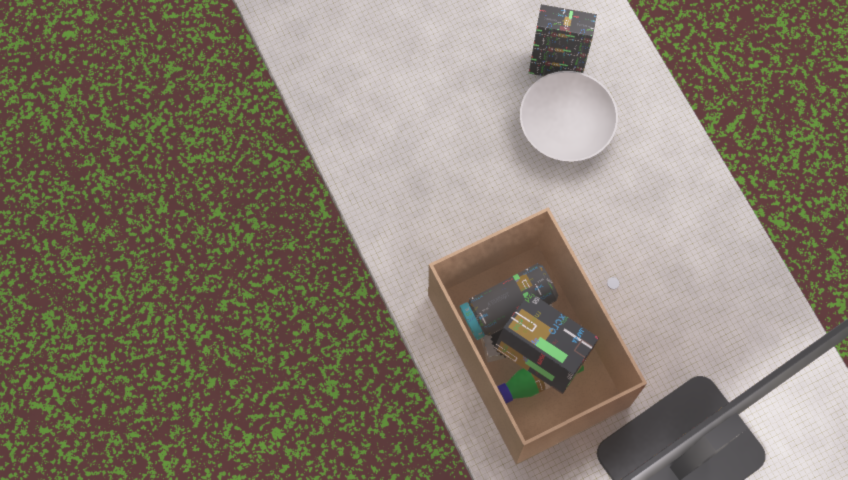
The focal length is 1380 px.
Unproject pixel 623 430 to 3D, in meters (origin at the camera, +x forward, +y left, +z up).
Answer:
(2.115, -0.306, -0.292)

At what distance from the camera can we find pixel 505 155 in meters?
2.267

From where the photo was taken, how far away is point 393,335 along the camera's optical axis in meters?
3.144

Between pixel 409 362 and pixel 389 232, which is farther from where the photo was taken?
pixel 409 362

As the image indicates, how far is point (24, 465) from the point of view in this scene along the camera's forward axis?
3048mm

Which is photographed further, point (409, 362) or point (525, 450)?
point (409, 362)

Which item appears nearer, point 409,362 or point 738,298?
point 738,298

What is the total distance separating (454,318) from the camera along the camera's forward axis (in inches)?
79.95

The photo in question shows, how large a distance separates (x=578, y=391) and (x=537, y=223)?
0.273 meters

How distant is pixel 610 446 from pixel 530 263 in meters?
0.317

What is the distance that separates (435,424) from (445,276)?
3.366 feet

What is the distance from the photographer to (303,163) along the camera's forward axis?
3.275 meters

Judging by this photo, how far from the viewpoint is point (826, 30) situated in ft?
11.121

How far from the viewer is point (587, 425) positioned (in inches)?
82.31

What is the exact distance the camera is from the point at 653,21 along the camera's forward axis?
3.396 metres

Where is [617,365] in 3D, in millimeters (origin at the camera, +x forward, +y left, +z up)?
(2073, -291, -189)

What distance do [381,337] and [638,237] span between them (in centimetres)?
104.5
